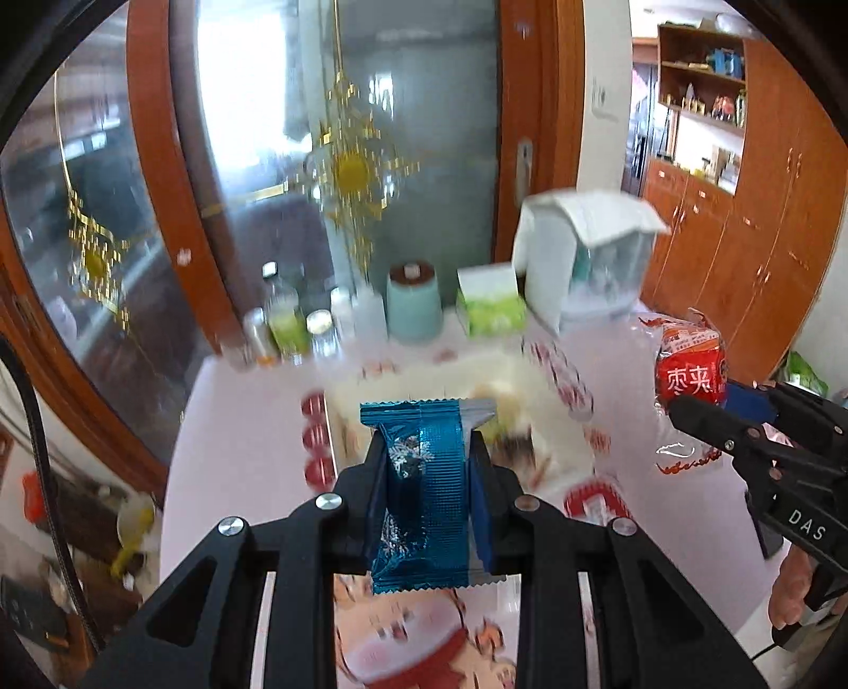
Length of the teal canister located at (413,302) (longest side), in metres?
0.160 meters
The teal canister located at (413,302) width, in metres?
0.102 meters
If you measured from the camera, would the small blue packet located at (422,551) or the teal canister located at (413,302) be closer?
the small blue packet
